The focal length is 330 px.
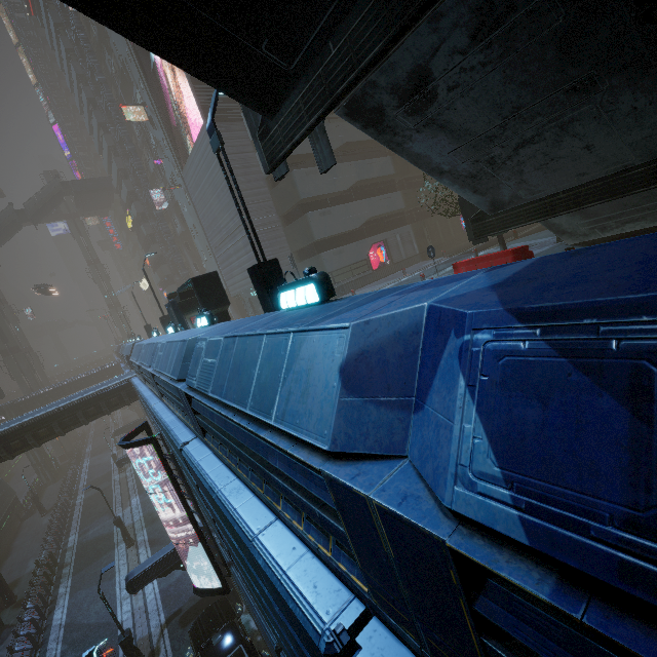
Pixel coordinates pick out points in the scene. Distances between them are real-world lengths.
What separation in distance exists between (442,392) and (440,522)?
605 millimetres

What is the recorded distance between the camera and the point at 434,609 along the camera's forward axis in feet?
5.76

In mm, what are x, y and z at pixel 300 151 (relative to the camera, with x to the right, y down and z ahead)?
(-2013, -12626, 23422)

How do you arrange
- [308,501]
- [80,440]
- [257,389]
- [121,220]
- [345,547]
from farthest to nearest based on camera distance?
1. [121,220]
2. [80,440]
3. [257,389]
4. [308,501]
5. [345,547]

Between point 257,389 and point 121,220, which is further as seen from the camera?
point 121,220

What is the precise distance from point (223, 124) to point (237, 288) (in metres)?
13.3

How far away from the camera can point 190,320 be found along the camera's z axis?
16703mm

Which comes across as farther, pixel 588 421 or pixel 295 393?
pixel 295 393

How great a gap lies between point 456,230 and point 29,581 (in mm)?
45318

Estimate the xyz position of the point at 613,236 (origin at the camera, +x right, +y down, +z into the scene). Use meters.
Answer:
(10.20, -3.29, 11.76)

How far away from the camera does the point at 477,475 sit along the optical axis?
141cm

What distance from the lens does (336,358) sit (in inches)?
98.1

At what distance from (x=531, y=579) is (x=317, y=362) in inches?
72.0

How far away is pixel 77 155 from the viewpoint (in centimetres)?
6462

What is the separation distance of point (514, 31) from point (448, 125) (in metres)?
1.94

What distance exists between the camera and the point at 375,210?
2722 cm

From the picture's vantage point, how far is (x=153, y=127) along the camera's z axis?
3669 cm

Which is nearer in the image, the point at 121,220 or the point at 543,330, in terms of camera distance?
the point at 543,330

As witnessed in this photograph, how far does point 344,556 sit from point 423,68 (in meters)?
7.13

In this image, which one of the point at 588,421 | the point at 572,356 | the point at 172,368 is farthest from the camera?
the point at 172,368

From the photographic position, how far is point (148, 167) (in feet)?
143

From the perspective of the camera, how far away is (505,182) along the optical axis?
8.35m

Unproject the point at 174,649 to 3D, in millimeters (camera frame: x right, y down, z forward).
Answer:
(-7429, 15427, 15797)
